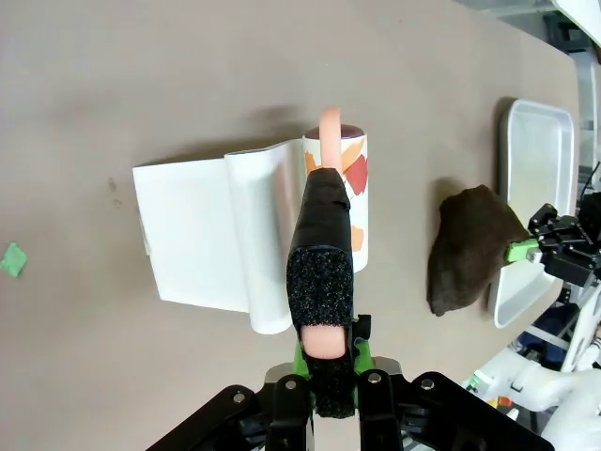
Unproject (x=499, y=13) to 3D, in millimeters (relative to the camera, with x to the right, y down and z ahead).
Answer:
(678, -741, 853)

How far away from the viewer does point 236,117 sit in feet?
0.81

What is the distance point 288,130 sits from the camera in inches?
10.54

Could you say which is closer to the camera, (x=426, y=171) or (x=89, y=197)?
(x=89, y=197)

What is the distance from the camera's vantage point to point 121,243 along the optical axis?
226 mm

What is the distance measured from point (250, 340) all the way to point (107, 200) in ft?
0.56

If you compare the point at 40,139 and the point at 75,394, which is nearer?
the point at 40,139

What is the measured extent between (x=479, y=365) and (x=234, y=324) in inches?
19.62

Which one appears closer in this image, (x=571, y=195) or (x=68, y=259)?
(x=68, y=259)

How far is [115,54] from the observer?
7.54 inches

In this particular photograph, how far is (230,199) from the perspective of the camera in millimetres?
195

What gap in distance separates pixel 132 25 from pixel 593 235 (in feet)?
1.59

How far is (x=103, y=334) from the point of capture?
23.2 centimetres

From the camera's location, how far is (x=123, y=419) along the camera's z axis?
9.96 inches

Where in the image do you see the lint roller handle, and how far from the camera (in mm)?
(324, 272), 90 mm

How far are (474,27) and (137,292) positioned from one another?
1.584 ft

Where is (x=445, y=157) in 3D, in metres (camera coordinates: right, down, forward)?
(0.167, -0.084, 0.363)

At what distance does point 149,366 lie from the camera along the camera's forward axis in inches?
10.07
